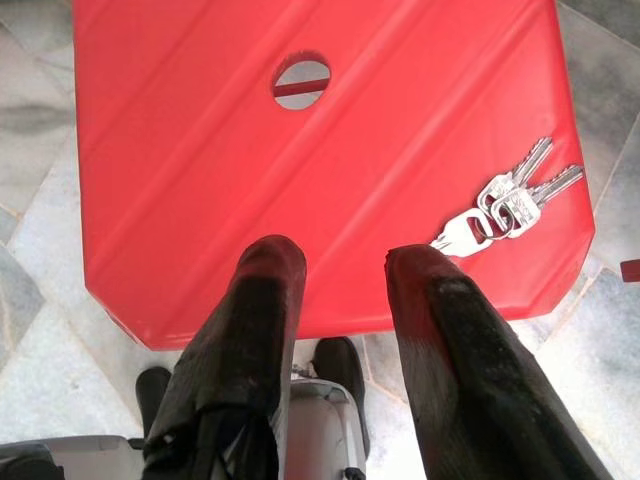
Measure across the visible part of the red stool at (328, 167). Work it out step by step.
Physical size ≈ 25.7 cm
Endpoints: (79, 176), (582, 159)
Apparent size = √((582 − 79)² + (176 − 159)²) = 503 px
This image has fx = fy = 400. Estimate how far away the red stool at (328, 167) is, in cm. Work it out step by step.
Depth = focal length × physical size / apparent size = 400 × 25.7 / 503 = 20.4 cm
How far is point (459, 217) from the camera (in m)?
0.188
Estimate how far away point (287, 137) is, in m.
0.204
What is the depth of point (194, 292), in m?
0.204
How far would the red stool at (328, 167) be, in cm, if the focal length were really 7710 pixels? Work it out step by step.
Depth = focal length × physical size / apparent size = 7710 × 25.7 / 503 = 393.9 cm
